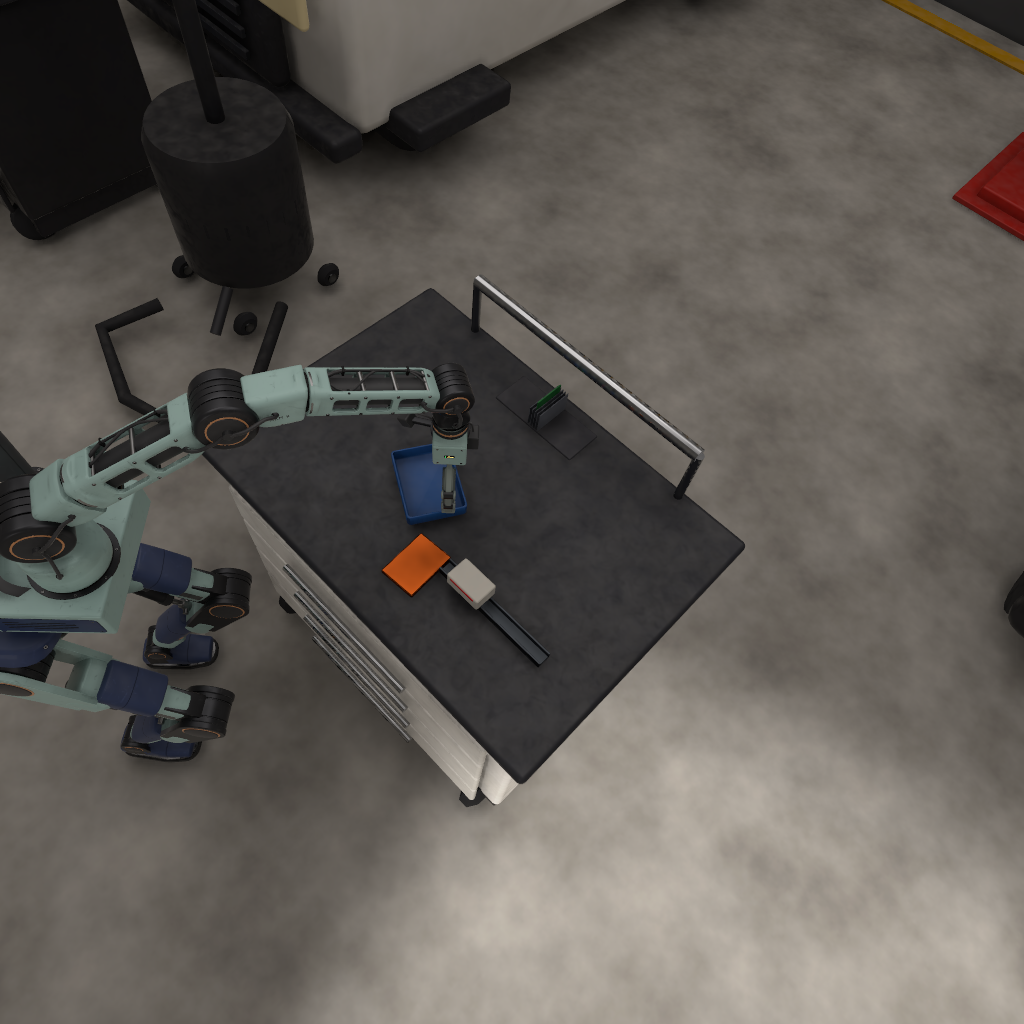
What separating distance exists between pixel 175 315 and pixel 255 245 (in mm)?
495

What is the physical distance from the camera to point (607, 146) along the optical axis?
3.36m

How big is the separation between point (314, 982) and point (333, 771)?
18.51 inches

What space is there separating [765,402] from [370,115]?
70.62 inches

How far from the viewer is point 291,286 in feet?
9.21

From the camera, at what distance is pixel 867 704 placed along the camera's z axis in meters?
2.21

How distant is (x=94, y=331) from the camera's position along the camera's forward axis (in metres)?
2.63

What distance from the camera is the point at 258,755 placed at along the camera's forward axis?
2002 millimetres

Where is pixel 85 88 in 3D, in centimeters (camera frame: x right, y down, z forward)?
(-140.1, -139.1, 251.2)

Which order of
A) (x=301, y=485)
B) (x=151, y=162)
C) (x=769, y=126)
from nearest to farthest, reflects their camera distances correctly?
(x=301, y=485) < (x=151, y=162) < (x=769, y=126)

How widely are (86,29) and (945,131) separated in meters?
3.63

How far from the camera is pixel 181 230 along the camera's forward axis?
240.1 centimetres

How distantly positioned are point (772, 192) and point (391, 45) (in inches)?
66.42

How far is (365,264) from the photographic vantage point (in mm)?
2894

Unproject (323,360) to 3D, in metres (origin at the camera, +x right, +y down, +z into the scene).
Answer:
(-0.412, -0.331, 1.672)

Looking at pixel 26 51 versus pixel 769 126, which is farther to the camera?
pixel 769 126

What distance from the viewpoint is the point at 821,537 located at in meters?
2.48

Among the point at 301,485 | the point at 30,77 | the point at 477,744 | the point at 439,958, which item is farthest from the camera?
the point at 30,77

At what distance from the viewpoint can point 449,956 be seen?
5.964 feet

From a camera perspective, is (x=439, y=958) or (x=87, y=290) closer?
(x=439, y=958)

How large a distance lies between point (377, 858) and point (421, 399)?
126.7 cm

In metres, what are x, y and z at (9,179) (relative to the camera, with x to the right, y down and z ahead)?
(-1.662, -1.100, 2.530)

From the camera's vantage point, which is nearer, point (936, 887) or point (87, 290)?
point (936, 887)
